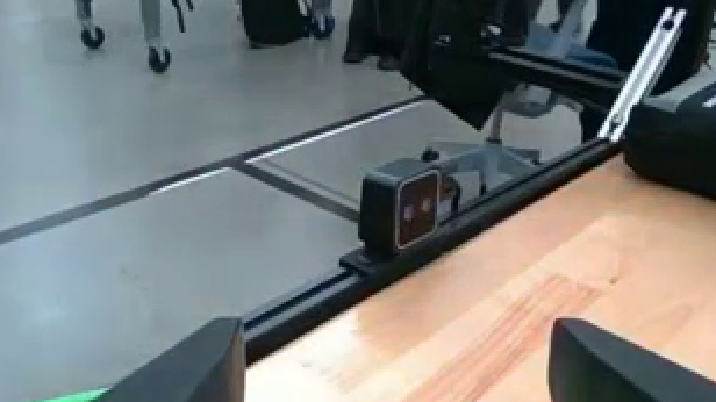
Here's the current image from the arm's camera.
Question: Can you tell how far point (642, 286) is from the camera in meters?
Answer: 0.46 m

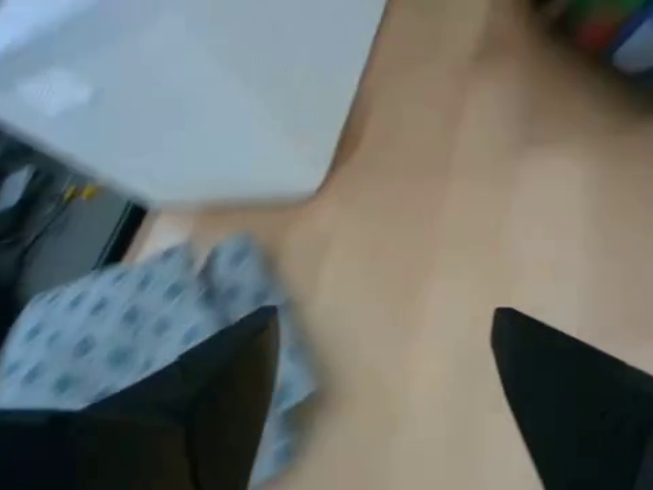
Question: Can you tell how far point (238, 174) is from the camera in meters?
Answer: 0.37 m

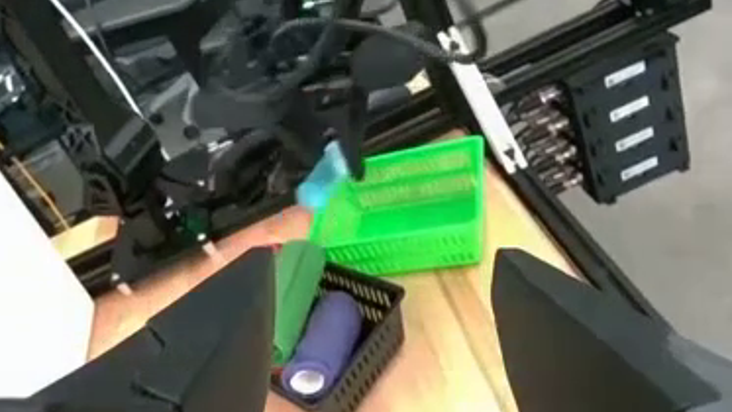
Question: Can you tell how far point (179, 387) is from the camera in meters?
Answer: 0.06 m

